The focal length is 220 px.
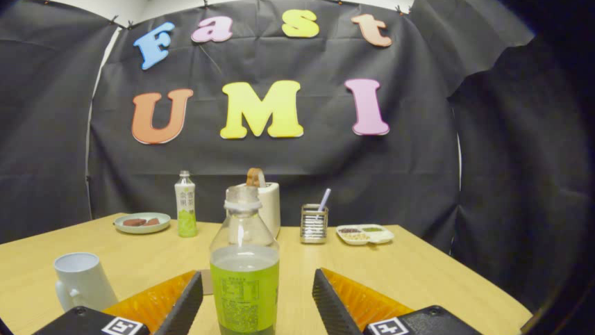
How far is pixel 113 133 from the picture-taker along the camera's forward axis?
0.817 m

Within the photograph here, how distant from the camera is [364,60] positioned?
89.0 centimetres

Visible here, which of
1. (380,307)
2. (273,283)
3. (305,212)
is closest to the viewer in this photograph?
(380,307)

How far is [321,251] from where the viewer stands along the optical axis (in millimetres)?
516

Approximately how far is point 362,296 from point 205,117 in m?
0.937

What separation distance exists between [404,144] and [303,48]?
2.168 feet

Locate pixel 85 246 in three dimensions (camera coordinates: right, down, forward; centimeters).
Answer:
(-56.4, 23.7, 35.7)

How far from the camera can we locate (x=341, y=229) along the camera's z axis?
651 millimetres

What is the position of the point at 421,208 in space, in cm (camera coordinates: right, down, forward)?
(52.9, 18.1, 81.7)

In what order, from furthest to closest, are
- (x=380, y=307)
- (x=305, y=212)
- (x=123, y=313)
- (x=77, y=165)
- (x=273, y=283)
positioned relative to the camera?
1. (x=77, y=165)
2. (x=305, y=212)
3. (x=273, y=283)
4. (x=380, y=307)
5. (x=123, y=313)

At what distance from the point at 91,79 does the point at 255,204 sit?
55.83 inches

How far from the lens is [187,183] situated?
1.939 feet

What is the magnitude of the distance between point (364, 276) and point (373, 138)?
642 millimetres

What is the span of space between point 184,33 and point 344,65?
88.1cm

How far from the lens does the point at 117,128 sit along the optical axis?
823mm

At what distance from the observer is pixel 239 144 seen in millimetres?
864

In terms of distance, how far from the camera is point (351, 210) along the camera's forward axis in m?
0.847

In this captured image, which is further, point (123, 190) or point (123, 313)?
point (123, 190)

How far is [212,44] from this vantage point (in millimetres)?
904

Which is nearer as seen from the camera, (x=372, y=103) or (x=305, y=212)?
(x=305, y=212)

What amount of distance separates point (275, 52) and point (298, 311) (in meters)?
1.077

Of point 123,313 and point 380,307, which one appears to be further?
point 380,307

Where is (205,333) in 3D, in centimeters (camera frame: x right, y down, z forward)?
(-10.6, 24.2, 18.8)
